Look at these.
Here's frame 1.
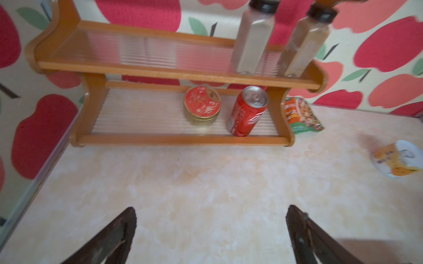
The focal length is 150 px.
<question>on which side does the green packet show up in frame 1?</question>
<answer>right</answer>
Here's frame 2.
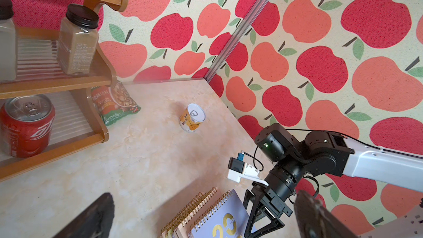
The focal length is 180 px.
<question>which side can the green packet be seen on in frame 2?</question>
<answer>left</answer>
